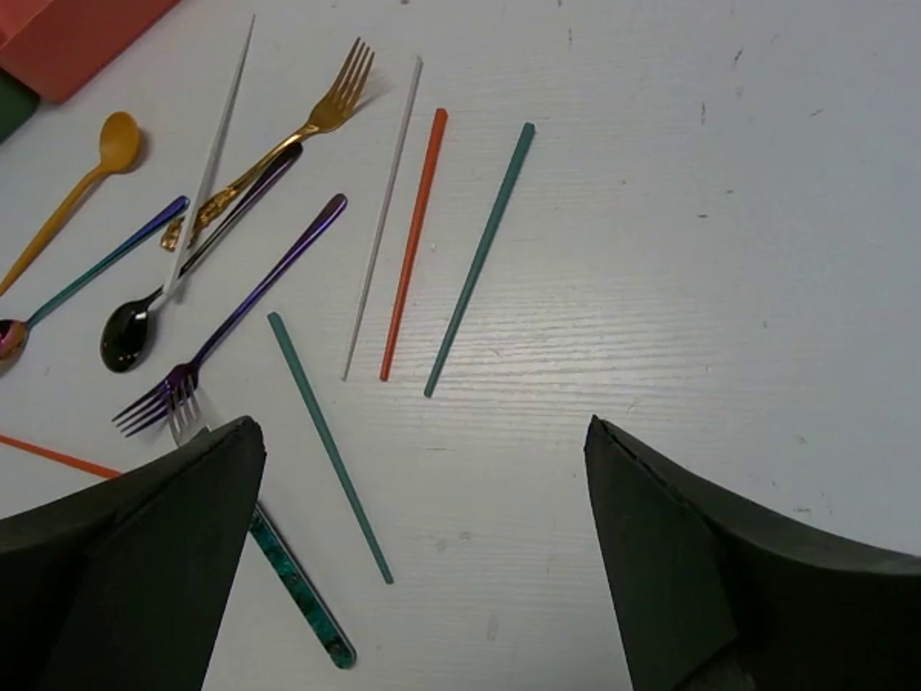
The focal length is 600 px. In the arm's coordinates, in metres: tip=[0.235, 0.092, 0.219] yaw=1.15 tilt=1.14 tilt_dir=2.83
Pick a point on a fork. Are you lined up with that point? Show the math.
Fork: pixel (341, 100)
Spot straight below the gripper: (520, 481)
Error right in the picture: about -0.120 m
Error up in the picture: about 0.266 m
Picture right, in the arm's axes = (cos(yaw), sin(yaw)) = (cos(1.15), sin(1.15)) = (0.408, 0.913)
Picture up, in the arm's axes = (-sin(yaw), cos(yaw)) = (-0.913, 0.408)
Move = error right * picture right + error up * picture up = -0.120 * (0.408, 0.913) + 0.266 * (-0.913, 0.408) = (-0.292, -0.001) m
Target = tip + move = (0.235, 0.092) + (-0.292, -0.001) = (-0.057, 0.091) m
Distance to move = sqrt((-0.292)^2 + (-0.001)^2) = 0.292 m
Lined up (within 0.02 m)? 0.292 >= 0.02, so no
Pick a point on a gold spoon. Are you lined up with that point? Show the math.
Gold spoon: pixel (118, 134)
Spot straight below the gripper: (520, 481)
Error right in the picture: about -0.296 m
Error up in the picture: about 0.258 m
Picture right, in the arm's axes = (cos(yaw), sin(yaw)) = (cos(1.15), sin(1.15)) = (0.408, 0.913)
Picture up, in the arm's axes = (-sin(yaw), cos(yaw)) = (-0.913, 0.408)
Move = error right * picture right + error up * picture up = -0.296 * (0.408, 0.913) + 0.258 * (-0.913, 0.408) = (-0.356, -0.165) m
Target = tip + move = (0.235, 0.092) + (-0.356, -0.165) = (-0.121, -0.073) m
Distance to move = sqrt((-0.356)^2 + (-0.165)^2) = 0.392 m
Lined up (within 0.02 m)? 0.392 >= 0.02, so no
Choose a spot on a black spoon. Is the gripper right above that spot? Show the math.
Black spoon: pixel (126, 335)
Spot straight below the gripper: (520, 481)
Error right in the picture: about -0.269 m
Error up in the picture: about 0.100 m
Picture right, in the arm's axes = (cos(yaw), sin(yaw)) = (cos(1.15), sin(1.15)) = (0.408, 0.913)
Picture up, in the arm's axes = (-sin(yaw), cos(yaw)) = (-0.913, 0.408)
Move = error right * picture right + error up * picture up = -0.269 * (0.408, 0.913) + 0.100 * (-0.913, 0.408) = (-0.201, -0.205) m
Target = tip + move = (0.235, 0.092) + (-0.201, -0.205) = (0.034, -0.113) m
Distance to move = sqrt((-0.201)^2 + (-0.205)^2) = 0.287 m
Lined up (within 0.02 m)? 0.287 >= 0.02, so no
